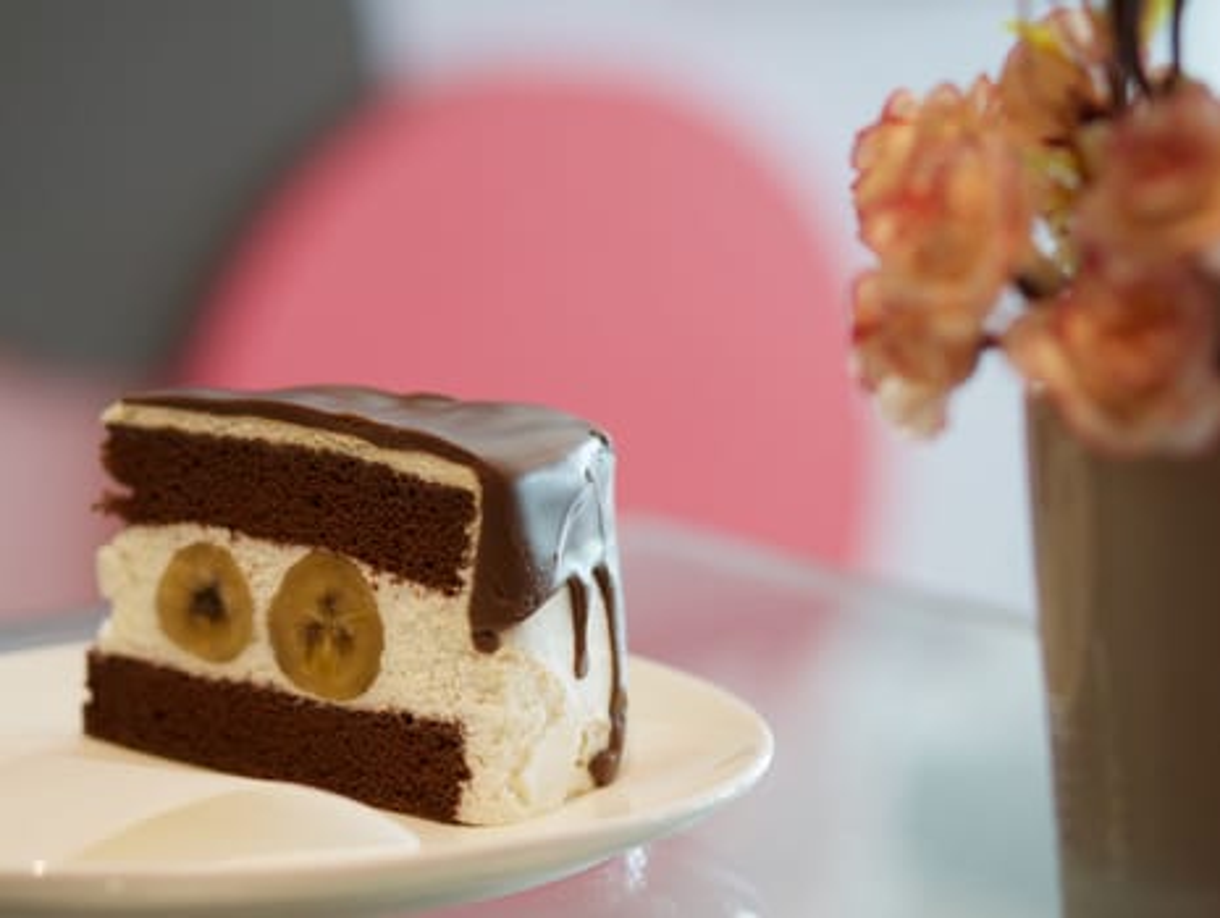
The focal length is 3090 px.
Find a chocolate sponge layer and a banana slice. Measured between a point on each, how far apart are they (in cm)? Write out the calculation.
Chocolate sponge layer: pixel (279, 735), depth ≈ 63.3 cm
Banana slice: pixel (326, 628), depth ≈ 62.9 cm
Offset in the image plane ≈ 2.4 cm
Depth offset = 63.3 - 62.9 = 0.4 cm
Total distance = sqrt(offset in the image plane^2 + depth offset^2) = sqrt(2.4^2 + 0.4^2) = 2.4 cm
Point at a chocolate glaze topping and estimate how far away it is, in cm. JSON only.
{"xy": [515, 497], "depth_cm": 58.1}
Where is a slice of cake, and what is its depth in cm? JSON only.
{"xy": [363, 599], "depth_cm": 61.8}
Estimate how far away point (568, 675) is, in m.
0.602
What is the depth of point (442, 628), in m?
0.602
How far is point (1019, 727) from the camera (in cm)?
63.6
